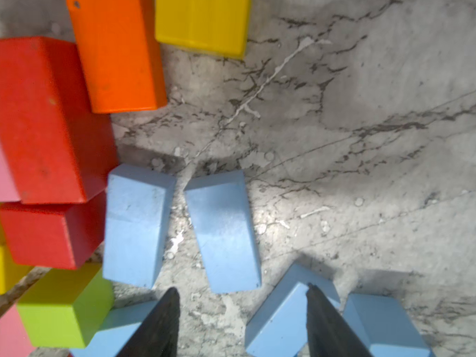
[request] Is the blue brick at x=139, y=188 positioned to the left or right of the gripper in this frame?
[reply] Left.
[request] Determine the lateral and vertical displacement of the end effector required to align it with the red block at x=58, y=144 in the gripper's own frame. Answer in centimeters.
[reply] Left: 7.3 cm; up: 5.5 cm.
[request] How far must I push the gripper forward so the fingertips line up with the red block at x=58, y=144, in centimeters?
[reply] About 2.2 cm.
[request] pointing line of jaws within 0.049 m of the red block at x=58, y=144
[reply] Nope.
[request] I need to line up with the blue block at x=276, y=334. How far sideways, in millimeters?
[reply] Right: 19 mm.
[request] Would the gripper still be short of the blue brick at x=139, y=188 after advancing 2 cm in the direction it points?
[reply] Yep.
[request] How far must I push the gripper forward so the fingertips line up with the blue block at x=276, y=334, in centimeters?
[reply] About 2.0 cm.
